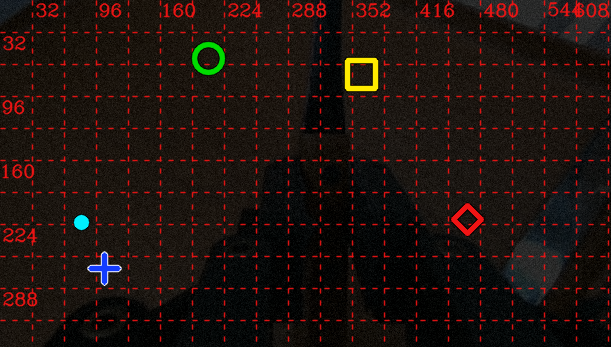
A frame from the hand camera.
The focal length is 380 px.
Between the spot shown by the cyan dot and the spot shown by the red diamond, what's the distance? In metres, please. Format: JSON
{"answer_m": 0.176}
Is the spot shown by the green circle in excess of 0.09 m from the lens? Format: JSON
{"answer": true}
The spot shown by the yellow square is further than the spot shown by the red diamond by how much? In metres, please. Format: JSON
{"answer_m": 0.045}
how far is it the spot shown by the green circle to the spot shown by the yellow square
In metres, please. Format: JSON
{"answer_m": 0.092}
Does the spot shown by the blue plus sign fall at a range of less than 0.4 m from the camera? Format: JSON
{"answer": true}
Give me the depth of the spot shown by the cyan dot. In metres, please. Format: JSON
{"answer_m": 0.184}
